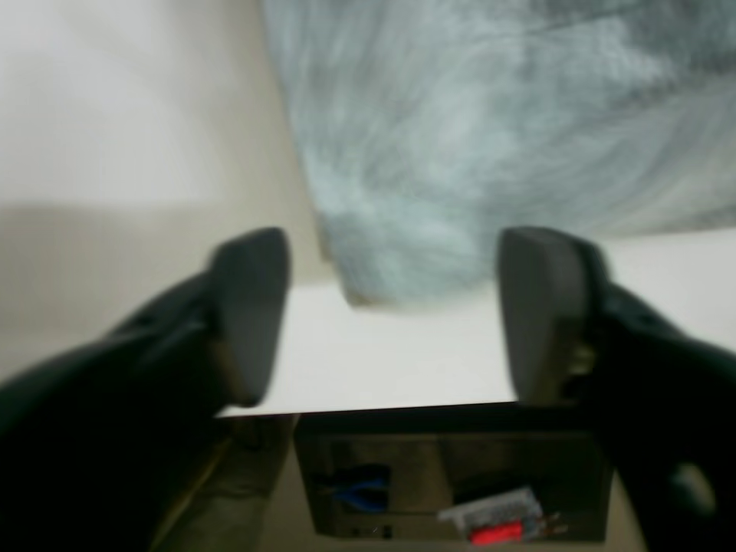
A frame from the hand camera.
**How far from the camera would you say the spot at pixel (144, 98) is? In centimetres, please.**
Maybe 19.8 centimetres.

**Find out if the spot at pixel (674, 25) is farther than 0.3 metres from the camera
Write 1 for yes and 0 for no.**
0

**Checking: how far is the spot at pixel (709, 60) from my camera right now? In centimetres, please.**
Maybe 14.9 centimetres.

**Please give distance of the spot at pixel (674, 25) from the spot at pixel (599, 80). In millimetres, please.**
roughly 32 millimetres

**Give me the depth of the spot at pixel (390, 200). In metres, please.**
Its depth is about 0.191 metres.

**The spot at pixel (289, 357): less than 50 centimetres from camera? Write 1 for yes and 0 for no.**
1

